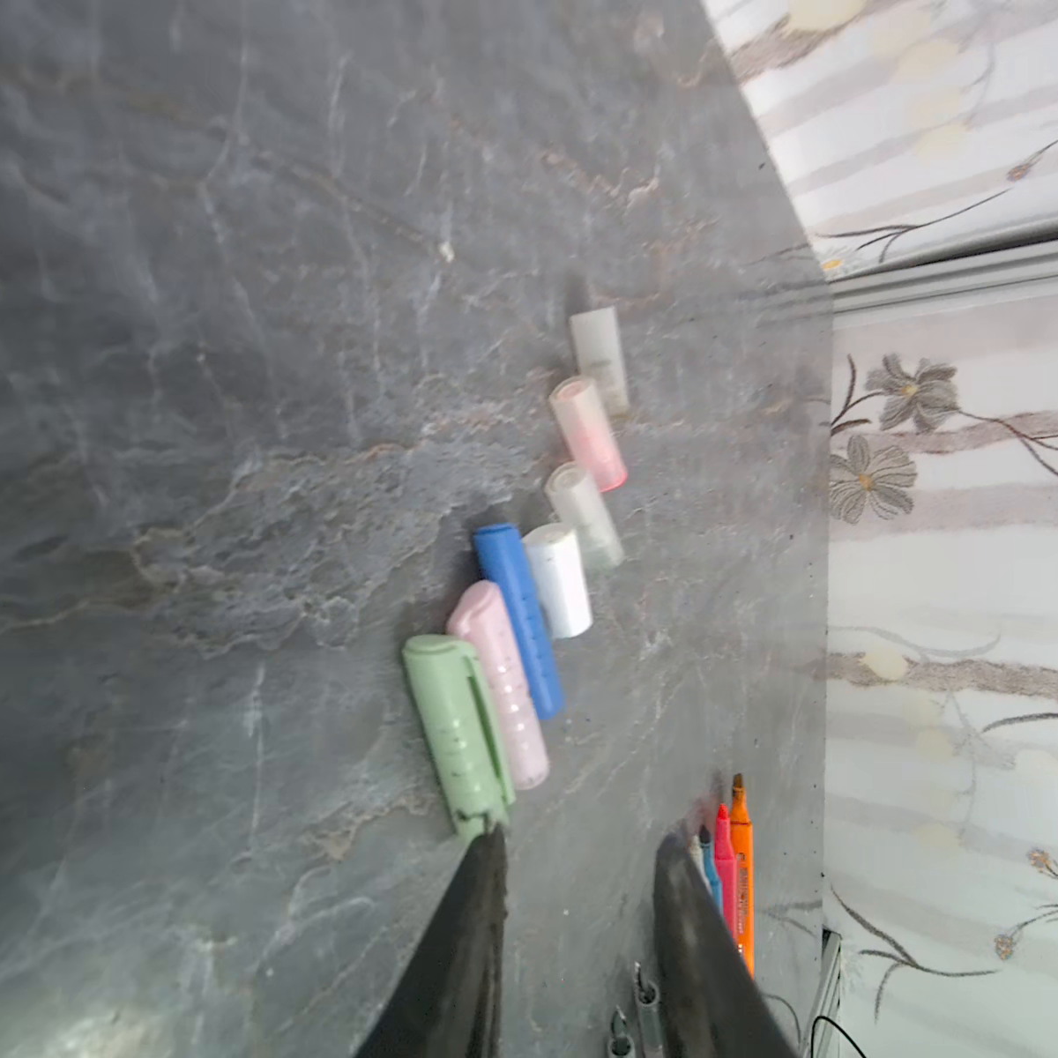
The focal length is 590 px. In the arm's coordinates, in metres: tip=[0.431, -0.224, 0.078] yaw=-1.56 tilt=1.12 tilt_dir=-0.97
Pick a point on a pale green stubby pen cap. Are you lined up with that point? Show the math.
Pale green stubby pen cap: pixel (456, 733)
Going straight down, the gripper lands at: (333, 786)
Gap right in the picture ≈ 0.025 m
Gap up in the picture ≈ 0.006 m
Picture right, in the arm's axes = (cos(yaw), sin(yaw)) = (cos(-1.56), sin(-1.56)) = (0.011, -1.000)
Picture up, in the arm's axes = (-sin(yaw), cos(yaw)) = (1.000, 0.011)
Move = gap right · picture right + gap up · picture up = 0.025 · (0.011, -1.000) + 0.006 · (1.000, 0.011) = (0.006, -0.025) m
Goal = tip + move = (0.431, -0.224) + (0.006, -0.025) = (0.437, -0.249) m
Length of the move = √(0.006² + (-0.025)²) = 0.026 m
Lined up (within 0.02 m)? 0.026 ≥ 0.02, so no
